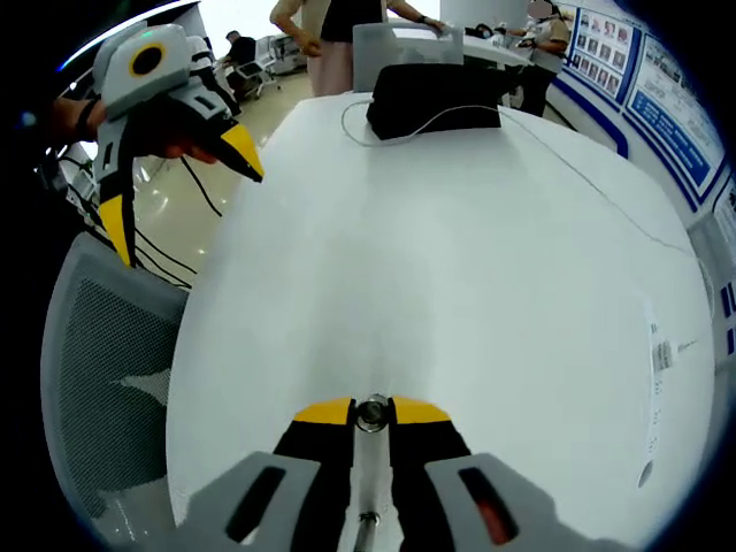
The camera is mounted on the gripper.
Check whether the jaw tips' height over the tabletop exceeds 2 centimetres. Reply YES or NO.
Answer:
YES
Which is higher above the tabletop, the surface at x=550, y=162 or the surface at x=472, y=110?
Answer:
It's the surface at x=472, y=110.
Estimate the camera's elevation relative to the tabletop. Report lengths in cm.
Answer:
The camera is at 18.5 centimetres.
